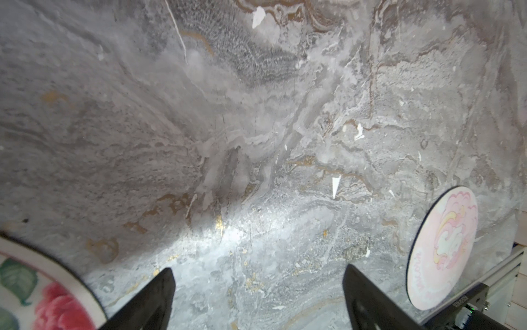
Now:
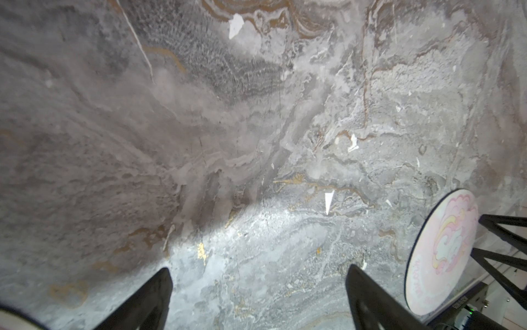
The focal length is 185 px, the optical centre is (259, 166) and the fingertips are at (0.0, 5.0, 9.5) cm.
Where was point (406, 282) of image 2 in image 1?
[407, 274]
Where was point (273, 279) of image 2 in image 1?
[282, 257]
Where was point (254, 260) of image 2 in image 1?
[266, 236]
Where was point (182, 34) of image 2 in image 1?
[212, 21]
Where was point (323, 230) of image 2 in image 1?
[330, 213]
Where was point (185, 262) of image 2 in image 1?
[204, 231]
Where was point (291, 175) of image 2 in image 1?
[302, 157]
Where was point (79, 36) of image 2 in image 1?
[128, 18]
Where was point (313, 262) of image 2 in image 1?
[320, 244]
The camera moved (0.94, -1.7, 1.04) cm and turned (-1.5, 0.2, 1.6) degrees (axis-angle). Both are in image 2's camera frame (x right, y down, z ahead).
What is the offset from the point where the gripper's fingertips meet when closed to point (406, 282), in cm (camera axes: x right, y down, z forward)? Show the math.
Same point in image 1: (407, 274)
Lens distortion: small
With the camera's turn undone = (407, 274) rotated by (1.5, -0.2, -1.6) degrees = (407, 263)
Parallax in y = 263 - 282 = -19 px
Pixels from centre = 263 - 166 = 97 px
Depth = (focal length * move down - pixels from centre * move ahead) / parallax = (185 * (-1.7) - 97 * 1.04) / (-19) = (-314.5 - 100.88) / (-19) = -415.38 / (-19) = 21.9 cm
Right of the camera ≈ 17.5 cm
Down from the camera ≈ 12.9 cm
Offset = (right, down, depth) - fingertips = (17.5, 12.9, 21.9) - (0.0, 5.0, 9.5) = (17.5, 7.9, 12.4) cm
Would the fingertips close on that exact spot? no
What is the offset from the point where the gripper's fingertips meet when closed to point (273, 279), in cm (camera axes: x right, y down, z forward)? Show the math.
Same point in image 1: (282, 257)
Lens distortion: small
With the camera's turn undone = (282, 257) rotated by (1.5, -0.2, -1.6) degrees = (283, 250)
Parallax in y = 250 - 279 = -29 px
Pixels from centre = 250 - 166 = 84 px
Depth = (focal length * move down - pixels from centre * move ahead) / parallax = (185 * (-1.7) - 84 * 1.04) / (-29) = (-314.5 - 87.36) / (-29) = -401.86 / (-29) = 13.9 cm
Right of the camera ≈ 1.0 cm
Down from the camera ≈ 8.0 cm
Offset = (right, down, depth) - fingertips = (1.0, 8.0, 13.9) - (0.0, 5.0, 9.5) = (1.0, 3.0, 4.4) cm
Would the fingertips close on that exact spot? no
